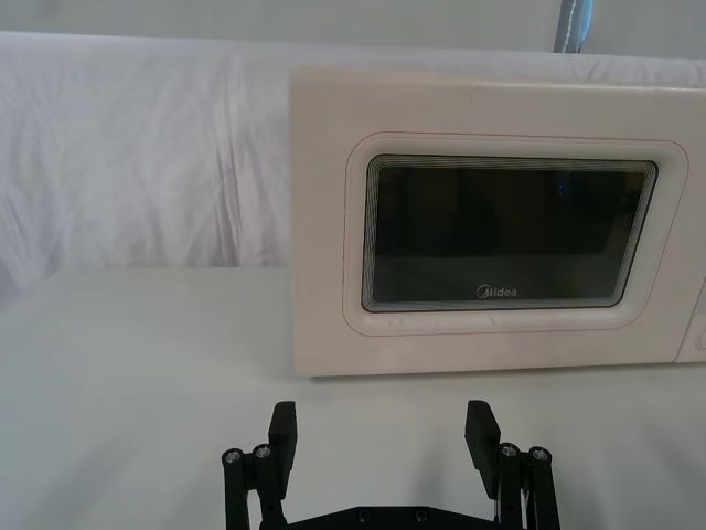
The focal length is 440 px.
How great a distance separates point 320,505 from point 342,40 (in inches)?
31.29

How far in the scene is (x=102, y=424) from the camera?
34.0cm

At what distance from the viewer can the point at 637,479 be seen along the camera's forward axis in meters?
0.300

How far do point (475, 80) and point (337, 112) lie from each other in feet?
0.313

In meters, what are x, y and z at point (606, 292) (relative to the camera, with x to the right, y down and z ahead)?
(0.217, 0.022, 0.376)

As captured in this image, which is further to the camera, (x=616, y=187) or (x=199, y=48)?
(x=199, y=48)

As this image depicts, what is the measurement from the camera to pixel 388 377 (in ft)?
1.292

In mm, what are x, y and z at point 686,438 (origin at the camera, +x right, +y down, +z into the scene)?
(256, 134, 335)

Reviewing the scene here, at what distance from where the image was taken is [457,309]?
1.193ft

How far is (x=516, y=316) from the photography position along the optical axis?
1.214 ft

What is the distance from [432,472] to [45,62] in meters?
0.671

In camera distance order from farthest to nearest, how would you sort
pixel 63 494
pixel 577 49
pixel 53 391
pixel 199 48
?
pixel 577 49
pixel 199 48
pixel 53 391
pixel 63 494

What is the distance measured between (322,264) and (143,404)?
0.641 ft

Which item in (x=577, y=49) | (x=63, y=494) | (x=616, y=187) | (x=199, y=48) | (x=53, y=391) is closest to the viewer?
(x=63, y=494)

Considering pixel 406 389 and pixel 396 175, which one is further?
pixel 406 389

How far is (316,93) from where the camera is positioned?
27.4 centimetres

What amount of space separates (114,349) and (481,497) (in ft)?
1.183

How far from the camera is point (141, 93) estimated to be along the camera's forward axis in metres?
0.592

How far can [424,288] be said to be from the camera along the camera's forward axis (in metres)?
0.352

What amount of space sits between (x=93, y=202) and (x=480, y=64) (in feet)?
1.953

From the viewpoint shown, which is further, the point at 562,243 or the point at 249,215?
the point at 249,215

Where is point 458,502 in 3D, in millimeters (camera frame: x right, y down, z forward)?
(66, 153, 281)

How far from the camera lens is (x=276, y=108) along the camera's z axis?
617 millimetres
